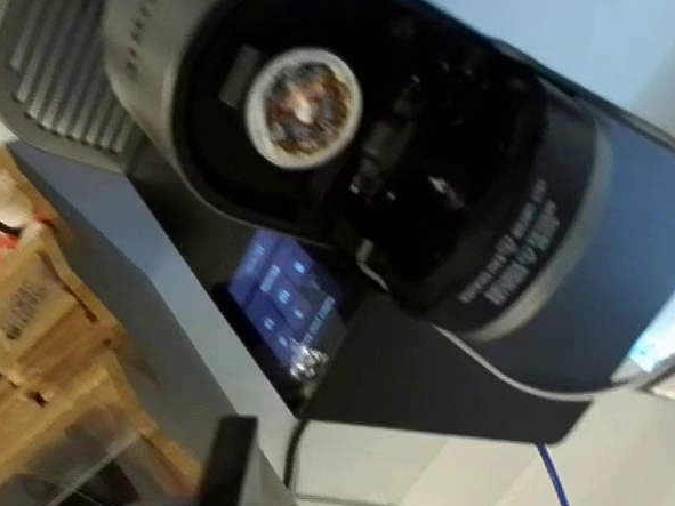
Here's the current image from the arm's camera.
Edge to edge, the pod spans 2.0 inches.
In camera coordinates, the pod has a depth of 13.6 inches.
